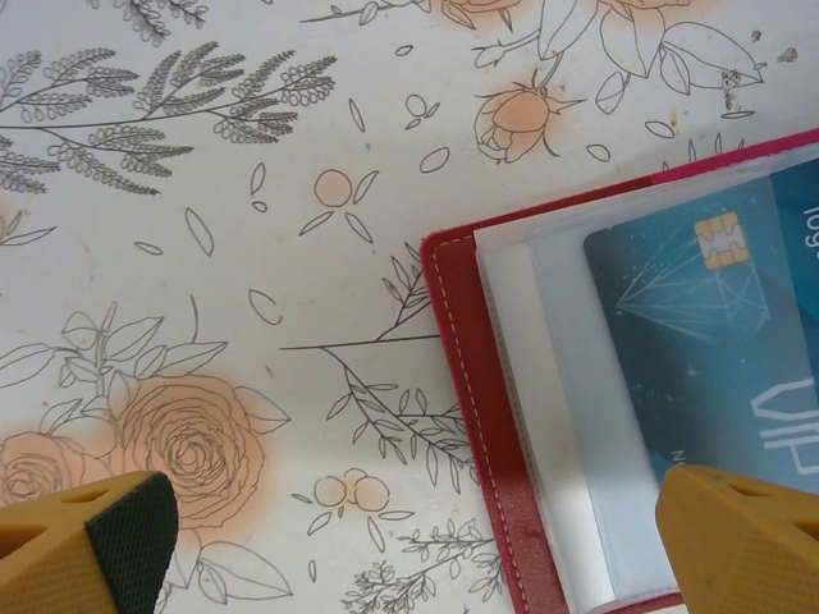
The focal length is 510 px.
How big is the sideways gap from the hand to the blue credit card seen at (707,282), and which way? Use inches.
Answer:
right by 2.1 in
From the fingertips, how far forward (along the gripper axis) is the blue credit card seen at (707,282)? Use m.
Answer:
0.016 m
